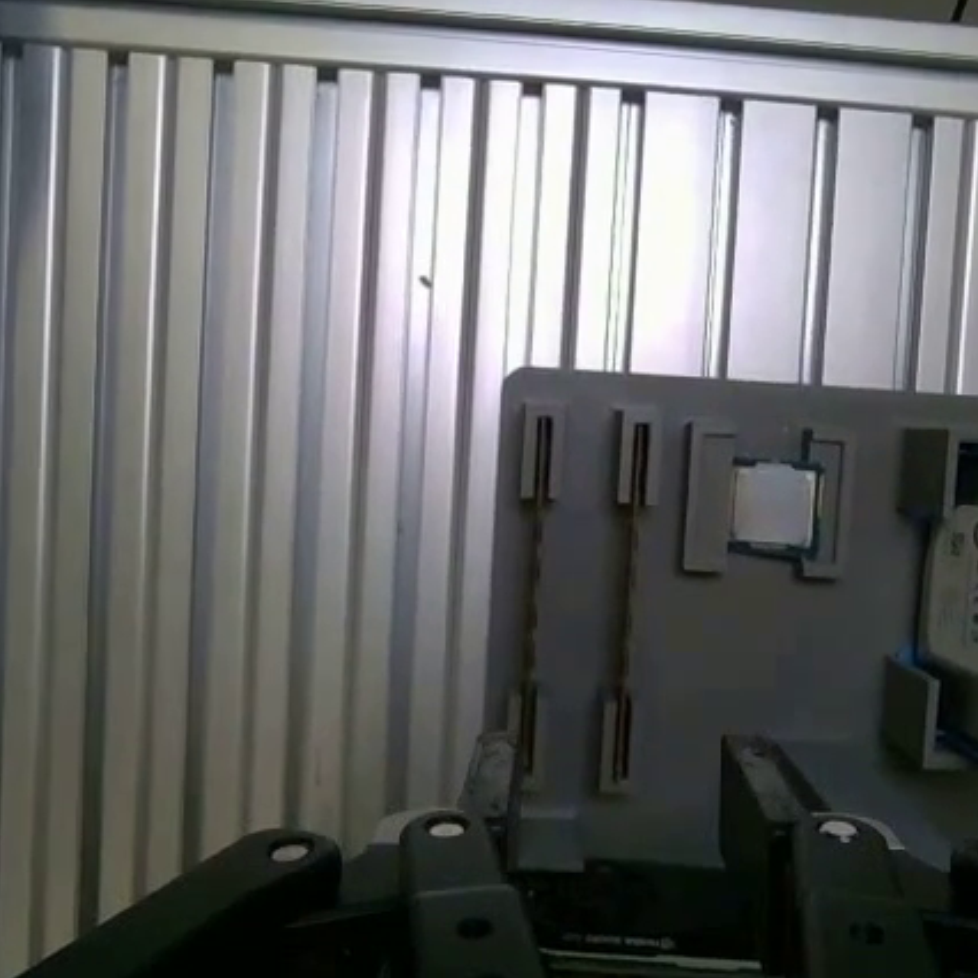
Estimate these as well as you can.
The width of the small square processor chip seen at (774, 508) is 3.2 centimetres.
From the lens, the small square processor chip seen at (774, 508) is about 35.2 centimetres away.
